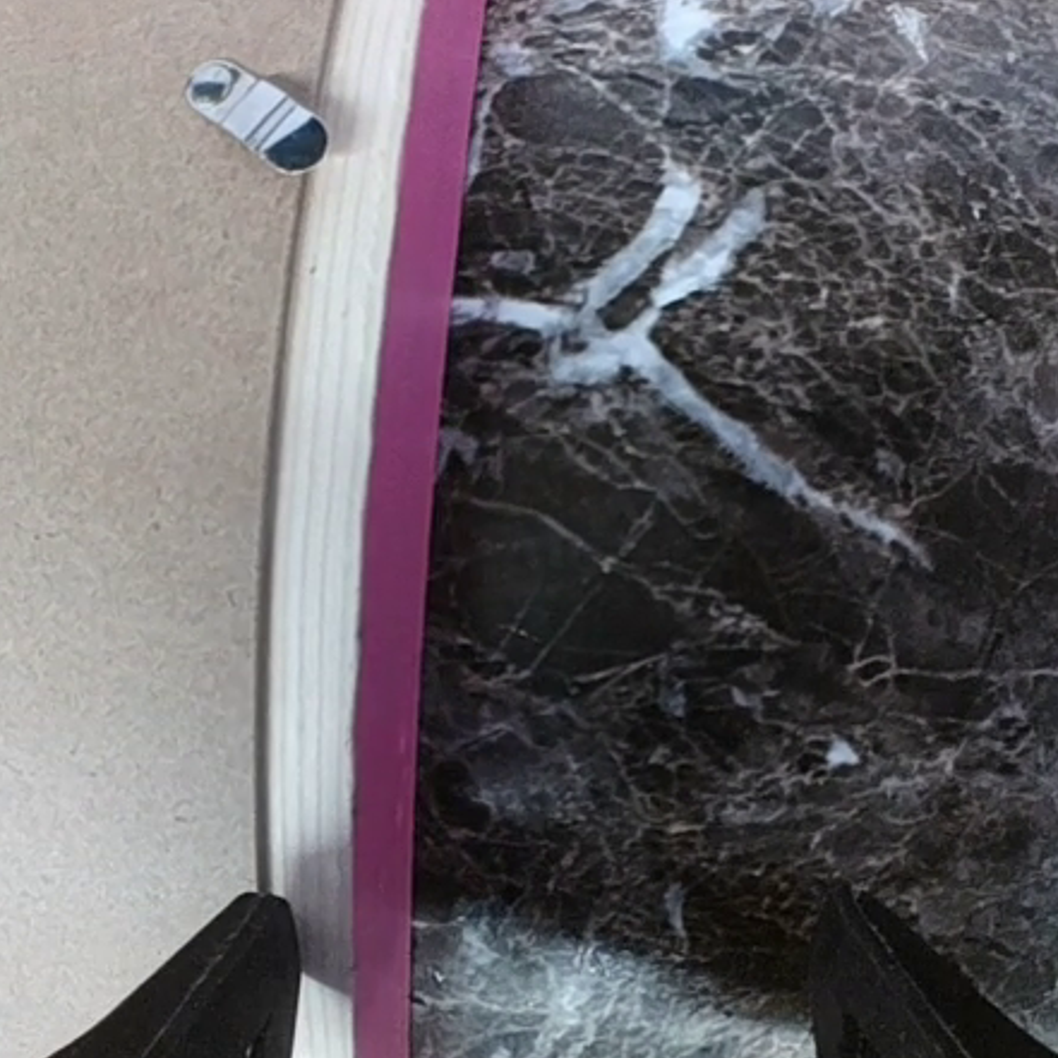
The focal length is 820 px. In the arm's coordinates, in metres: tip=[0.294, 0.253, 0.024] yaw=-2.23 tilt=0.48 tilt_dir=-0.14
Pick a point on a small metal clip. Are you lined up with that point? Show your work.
Small metal clip: at (245, 104)
Spot straight below the gripper: (579, 894)
Gap right in the picture ≈ -0.042 m
Gap up in the picture ≈ 0.110 m
Picture right, in the arm's axes = (cos(yaw), sin(yaw)) = (cos(-2.23), sin(-2.23)) = (-0.612, -0.790)
Picture up, in the arm's axes = (-sin(yaw), cos(yaw)) = (0.790, -0.612)
Move = gap right * picture right + gap up * picture up = -0.042 * (-0.612, -0.790) + 0.110 * (0.790, -0.612) = (0.113, -0.034) m
New position = tip + move = (0.294, 0.253) + (0.113, -0.034) = (0.407, 0.219) m
Distance to move = sqrt(0.113^2 + (-0.034)^2) = 0.118 m
Lined up (within 0.02 m)? 0.118 >= 0.02, so no
